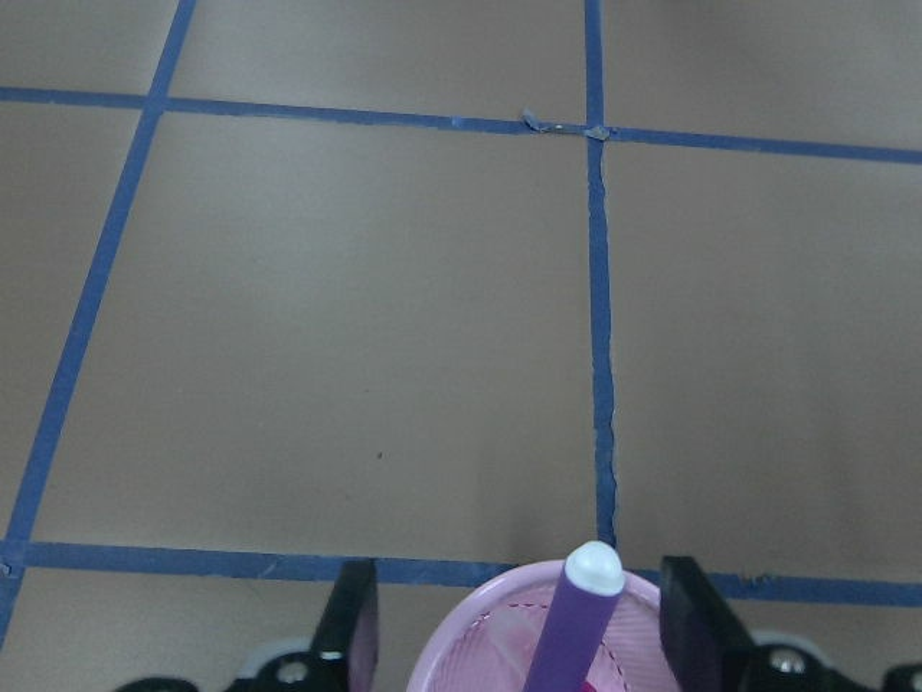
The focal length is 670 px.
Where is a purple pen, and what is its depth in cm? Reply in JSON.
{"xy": [591, 583], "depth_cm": 16.1}
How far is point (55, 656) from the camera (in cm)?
25.5
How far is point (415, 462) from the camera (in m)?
0.294
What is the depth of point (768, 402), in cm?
31.4
